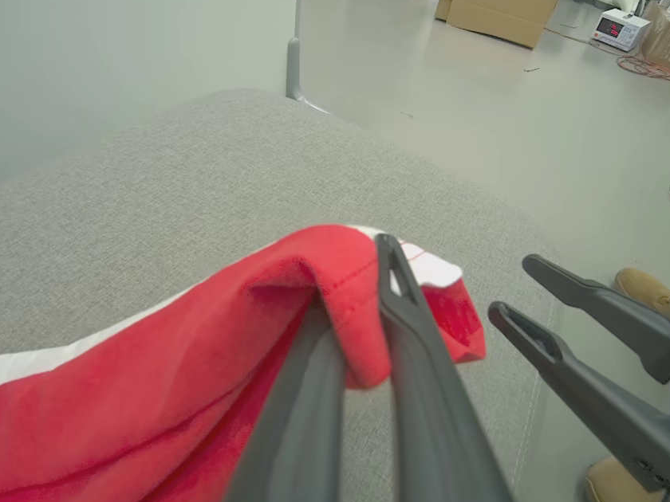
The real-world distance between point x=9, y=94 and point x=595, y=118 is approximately 189.2 cm.
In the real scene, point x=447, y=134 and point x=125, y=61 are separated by 100.9 cm, point to point.
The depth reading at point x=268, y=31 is 91.2 cm.
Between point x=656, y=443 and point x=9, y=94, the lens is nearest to point x=656, y=443.
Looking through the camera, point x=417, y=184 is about 43.4 cm away.
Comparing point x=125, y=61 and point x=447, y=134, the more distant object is point x=447, y=134.
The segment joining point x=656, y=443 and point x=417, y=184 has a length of 34.5 cm.
